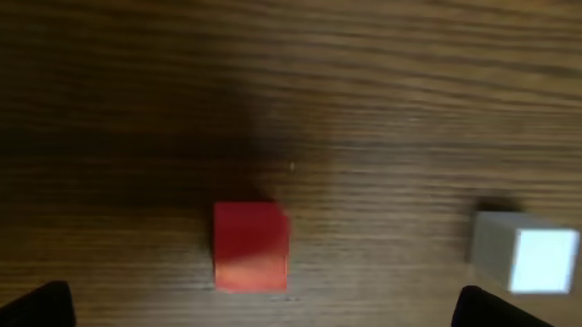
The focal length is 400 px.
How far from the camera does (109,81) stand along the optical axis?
14.5cm

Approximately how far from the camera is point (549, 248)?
0.165 meters

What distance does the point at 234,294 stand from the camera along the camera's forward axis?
0.166 meters

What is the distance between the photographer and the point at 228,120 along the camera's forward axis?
0.513 ft

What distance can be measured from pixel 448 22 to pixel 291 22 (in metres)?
0.067

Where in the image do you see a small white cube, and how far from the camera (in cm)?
[524, 253], 16.3 cm

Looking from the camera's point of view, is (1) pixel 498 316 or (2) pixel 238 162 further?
(2) pixel 238 162

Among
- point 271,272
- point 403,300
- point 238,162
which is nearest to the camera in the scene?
point 271,272

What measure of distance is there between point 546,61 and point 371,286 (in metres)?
0.125

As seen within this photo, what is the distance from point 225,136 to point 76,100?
2.29 inches

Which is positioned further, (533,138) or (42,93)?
(533,138)

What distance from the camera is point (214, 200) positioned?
15.9 cm

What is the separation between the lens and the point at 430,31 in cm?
16.9

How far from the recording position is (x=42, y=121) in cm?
14.2

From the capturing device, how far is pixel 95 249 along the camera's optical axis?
0.152 metres

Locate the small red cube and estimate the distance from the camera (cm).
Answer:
(251, 245), 13.8 cm

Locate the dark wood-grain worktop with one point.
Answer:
(61, 89)

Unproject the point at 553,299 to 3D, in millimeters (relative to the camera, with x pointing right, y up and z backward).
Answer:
(126, -66, -201)

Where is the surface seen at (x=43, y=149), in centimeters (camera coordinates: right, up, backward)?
(-9.4, 0.5, -14.3)
